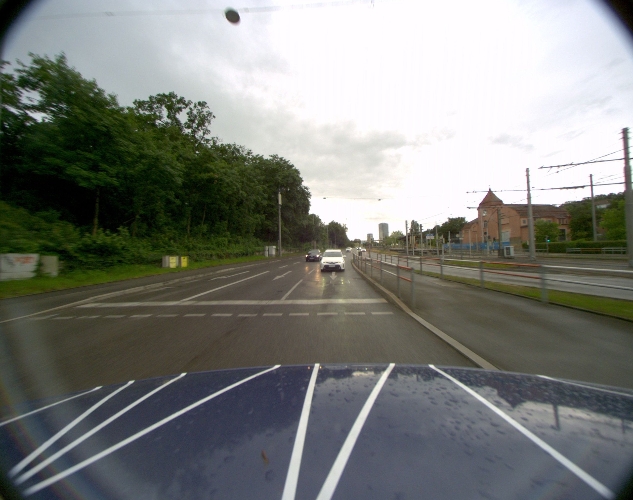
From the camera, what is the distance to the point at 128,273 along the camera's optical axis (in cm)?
1359

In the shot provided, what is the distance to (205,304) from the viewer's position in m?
7.36

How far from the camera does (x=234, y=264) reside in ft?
75.3

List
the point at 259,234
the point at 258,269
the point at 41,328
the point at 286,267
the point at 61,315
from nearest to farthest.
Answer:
the point at 41,328
the point at 61,315
the point at 258,269
the point at 286,267
the point at 259,234

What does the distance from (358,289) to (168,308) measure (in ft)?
22.2

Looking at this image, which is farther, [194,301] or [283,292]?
[283,292]

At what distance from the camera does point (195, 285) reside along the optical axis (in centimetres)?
1136

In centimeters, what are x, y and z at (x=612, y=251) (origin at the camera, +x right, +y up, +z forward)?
(3697, 12, 2784)

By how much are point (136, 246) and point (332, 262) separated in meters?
14.3

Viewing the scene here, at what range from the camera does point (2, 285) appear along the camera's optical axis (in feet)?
30.1

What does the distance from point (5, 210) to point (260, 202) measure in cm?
3183

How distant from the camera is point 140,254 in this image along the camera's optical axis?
1524cm

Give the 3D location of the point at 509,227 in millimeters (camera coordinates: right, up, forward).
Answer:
(53851, 7135, 62537)

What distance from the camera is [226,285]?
1117 centimetres

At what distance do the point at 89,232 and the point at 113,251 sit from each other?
845cm

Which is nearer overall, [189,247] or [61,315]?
[61,315]

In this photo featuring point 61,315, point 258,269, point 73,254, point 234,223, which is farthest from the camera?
point 234,223

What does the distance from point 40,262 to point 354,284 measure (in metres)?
14.9

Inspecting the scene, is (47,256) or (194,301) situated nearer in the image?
(194,301)

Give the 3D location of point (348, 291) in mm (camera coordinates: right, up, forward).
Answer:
(1263, -1605, 9148)

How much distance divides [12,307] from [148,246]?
10955 mm

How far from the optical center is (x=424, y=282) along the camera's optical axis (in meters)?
10.7

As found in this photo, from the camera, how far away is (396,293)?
7.88m
